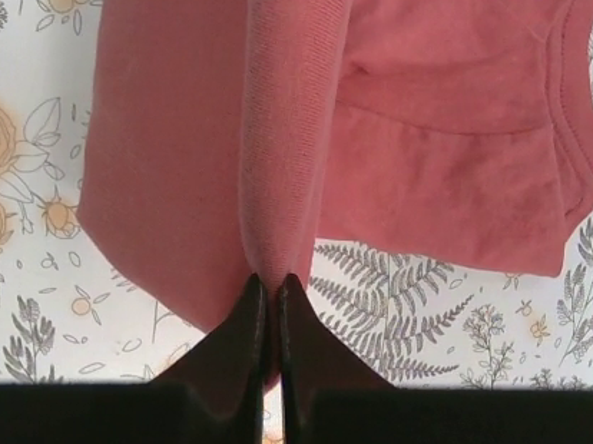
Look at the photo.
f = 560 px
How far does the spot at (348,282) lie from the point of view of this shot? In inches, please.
12.2 in.
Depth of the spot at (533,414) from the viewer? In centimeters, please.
3.3 cm.
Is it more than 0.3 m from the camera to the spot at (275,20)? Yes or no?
No.
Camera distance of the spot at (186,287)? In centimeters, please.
17.8 cm.
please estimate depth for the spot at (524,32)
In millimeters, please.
292 mm.
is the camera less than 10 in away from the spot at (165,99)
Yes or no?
Yes.
